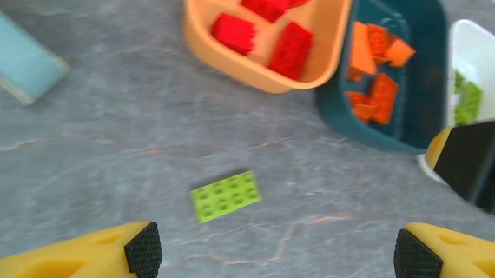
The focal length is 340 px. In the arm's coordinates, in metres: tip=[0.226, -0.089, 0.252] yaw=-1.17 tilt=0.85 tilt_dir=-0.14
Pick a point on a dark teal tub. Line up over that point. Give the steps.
Dark teal tub: at (334, 108)
Going straight down, the gripper lands at: (141, 213)
Gap right in the image ≈ 0.185 m
Gap up in the image ≈ 0.106 m
Image right, in the arm's axes = (cos(yaw), sin(yaw)) = (cos(-1.17), sin(-1.17)) = (0.390, -0.921)
Image up, in the arm's axes = (-sin(yaw), cos(yaw)) = (0.921, 0.390)
Move = gap right × image right + gap up × image up = 0.185 × (0.390, -0.921) + 0.106 × (0.921, 0.390) = (0.170, -0.129) m
Target = tip + move = (0.226, -0.089) + (0.170, -0.129) = (0.396, -0.218) m
Distance to move = √(0.170² + (-0.129)²) = 0.213 m
Lined up to begin with (within 0.02 m)? 0.213 ≥ 0.02, so no
